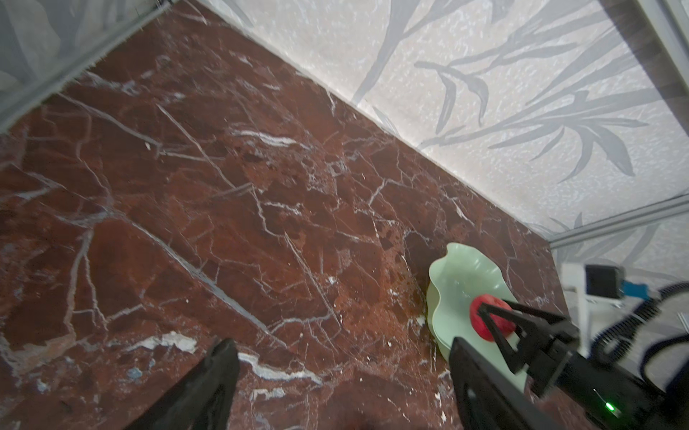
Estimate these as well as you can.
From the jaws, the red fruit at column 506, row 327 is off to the right as seen in the photo.
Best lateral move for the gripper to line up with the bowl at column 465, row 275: right.
